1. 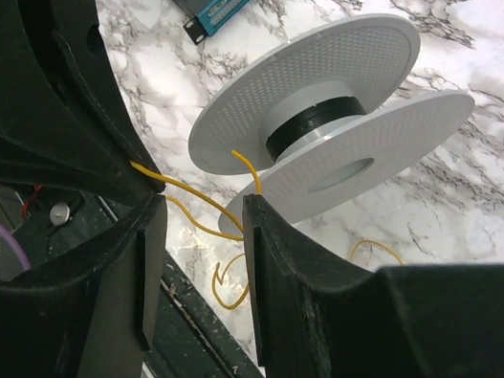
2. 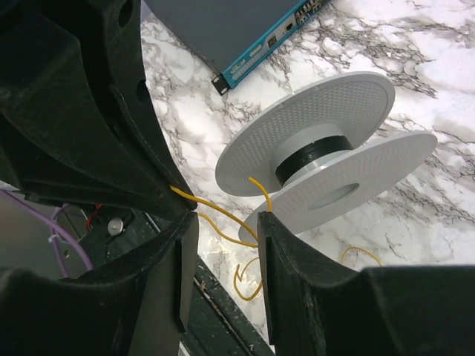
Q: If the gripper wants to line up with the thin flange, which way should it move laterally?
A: right
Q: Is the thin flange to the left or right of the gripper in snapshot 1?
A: right
